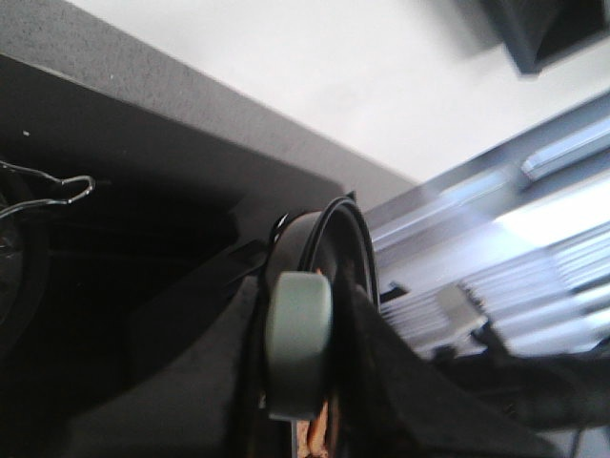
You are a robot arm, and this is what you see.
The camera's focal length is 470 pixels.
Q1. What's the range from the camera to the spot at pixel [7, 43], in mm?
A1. About 362 mm.

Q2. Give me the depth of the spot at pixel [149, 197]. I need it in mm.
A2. About 399 mm.

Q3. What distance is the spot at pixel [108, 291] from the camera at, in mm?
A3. About 325 mm.

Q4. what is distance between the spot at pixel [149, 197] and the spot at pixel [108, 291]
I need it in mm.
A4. About 100 mm.

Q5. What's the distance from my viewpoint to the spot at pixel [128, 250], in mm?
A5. About 352 mm.

